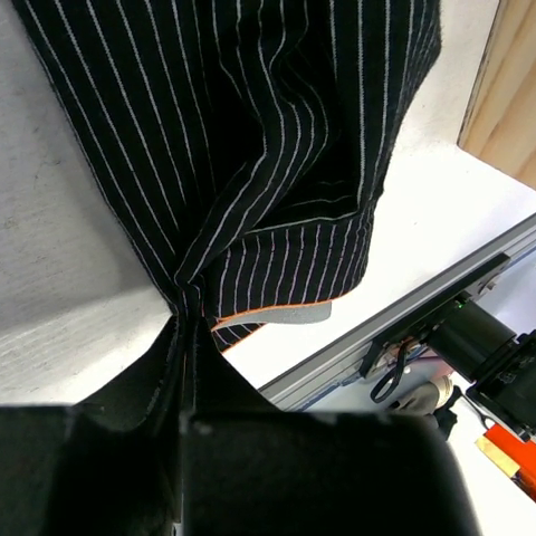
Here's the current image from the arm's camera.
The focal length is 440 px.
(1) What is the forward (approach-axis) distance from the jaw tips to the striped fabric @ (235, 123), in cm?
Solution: ~2.2 cm
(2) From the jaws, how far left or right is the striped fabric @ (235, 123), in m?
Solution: 0.012 m right
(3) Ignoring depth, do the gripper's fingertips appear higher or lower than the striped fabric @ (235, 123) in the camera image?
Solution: lower
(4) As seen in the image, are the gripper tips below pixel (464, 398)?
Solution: no
